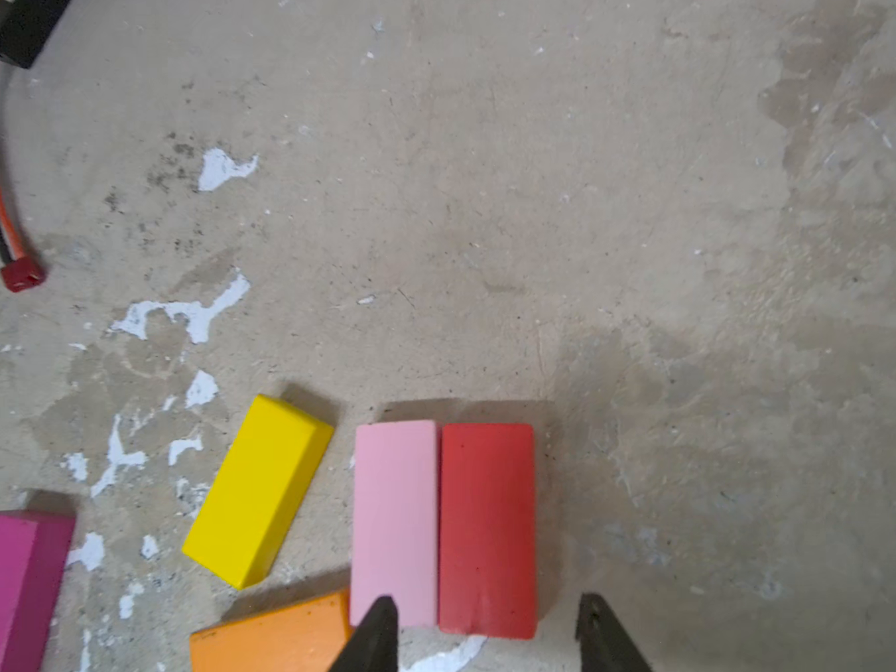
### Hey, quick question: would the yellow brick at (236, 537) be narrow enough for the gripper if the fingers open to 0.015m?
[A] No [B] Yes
[A] No

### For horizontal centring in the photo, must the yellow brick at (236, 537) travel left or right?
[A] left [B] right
[B] right

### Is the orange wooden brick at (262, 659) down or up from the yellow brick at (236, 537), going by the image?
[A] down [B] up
[A] down

